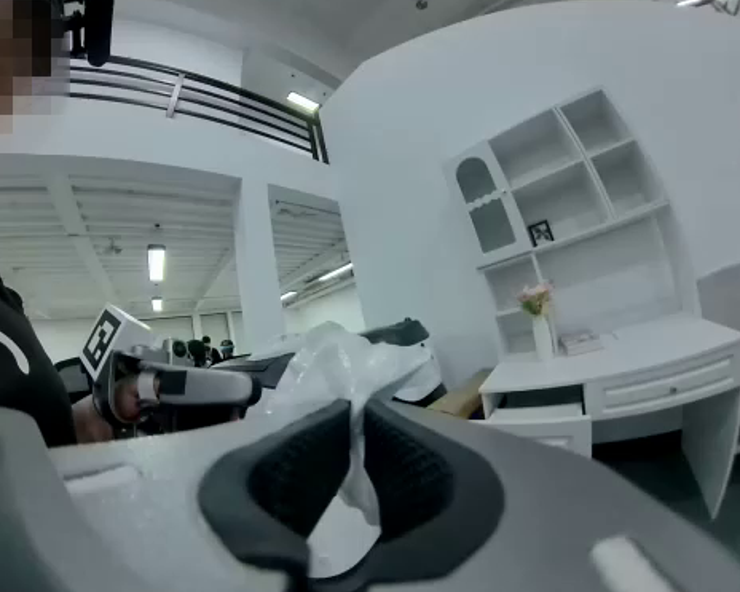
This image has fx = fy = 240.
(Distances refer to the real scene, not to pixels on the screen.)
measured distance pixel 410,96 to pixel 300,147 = 147 centimeters.
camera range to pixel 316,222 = 330 centimeters.
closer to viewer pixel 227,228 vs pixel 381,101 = Pixel 381,101.
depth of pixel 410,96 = 175 centimeters.
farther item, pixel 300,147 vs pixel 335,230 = Pixel 335,230.
